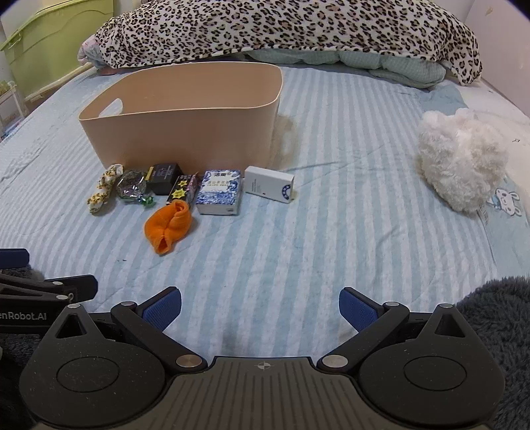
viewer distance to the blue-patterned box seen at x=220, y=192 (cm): 27.9
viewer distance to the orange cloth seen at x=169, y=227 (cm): 25.3
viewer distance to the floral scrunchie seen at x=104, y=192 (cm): 27.5
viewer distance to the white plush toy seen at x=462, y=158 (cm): 24.9
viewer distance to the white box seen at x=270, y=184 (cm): 28.5
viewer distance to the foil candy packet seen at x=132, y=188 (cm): 29.2
